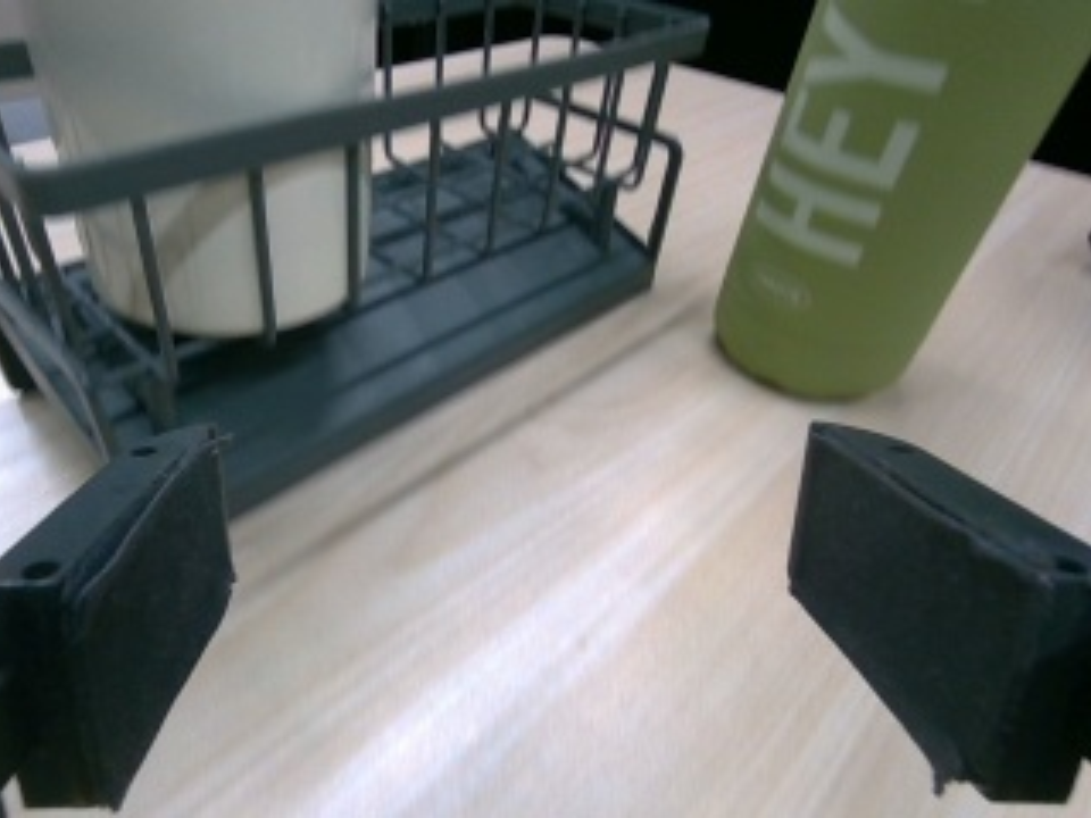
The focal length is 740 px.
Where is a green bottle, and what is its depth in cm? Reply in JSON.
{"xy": [932, 80], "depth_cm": 19.0}
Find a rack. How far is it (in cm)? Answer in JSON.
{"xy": [311, 386], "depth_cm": 22.2}
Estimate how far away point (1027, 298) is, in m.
0.335
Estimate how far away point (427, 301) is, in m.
0.256
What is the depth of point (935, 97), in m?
0.192
